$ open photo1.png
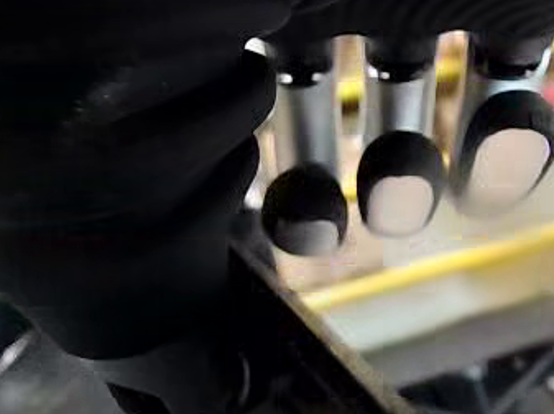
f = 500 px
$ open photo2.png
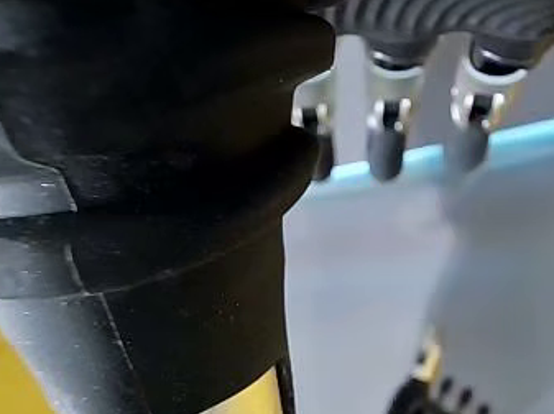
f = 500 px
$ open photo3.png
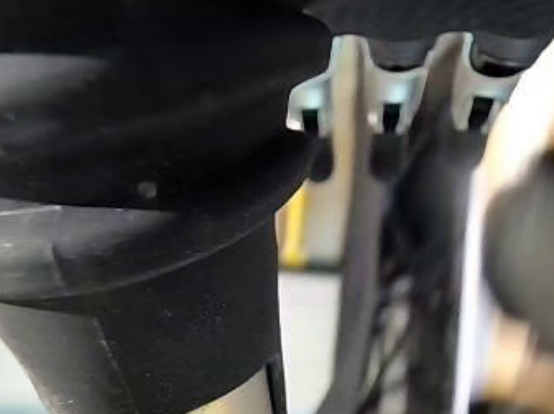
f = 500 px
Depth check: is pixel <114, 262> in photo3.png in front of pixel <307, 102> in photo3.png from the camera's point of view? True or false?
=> True.
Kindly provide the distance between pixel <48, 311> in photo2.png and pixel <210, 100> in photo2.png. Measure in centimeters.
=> The 3D distance between pixel <48, 311> in photo2.png and pixel <210, 100> in photo2.png comes to 4.1cm.
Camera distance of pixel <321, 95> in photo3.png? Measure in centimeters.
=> The distance from the camera to pixel <321, 95> in photo3.png is 16.2cm.
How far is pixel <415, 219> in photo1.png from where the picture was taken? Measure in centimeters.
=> The estimated depth of pixel <415, 219> in photo1.png from the camera is 14.2cm.
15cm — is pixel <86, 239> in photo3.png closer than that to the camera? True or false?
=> True.
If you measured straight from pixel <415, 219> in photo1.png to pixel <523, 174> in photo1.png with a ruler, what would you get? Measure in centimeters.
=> The vector from pixel <415, 219> in photo1.png to pixel <523, 174> in photo1.png has a length of 3.1cm.
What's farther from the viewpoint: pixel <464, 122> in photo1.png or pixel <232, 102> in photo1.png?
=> Of pixel <464, 122> in photo1.png and pixel <232, 102> in photo1.png, the one farther from the camera is pixel <464, 122> in photo1.png.
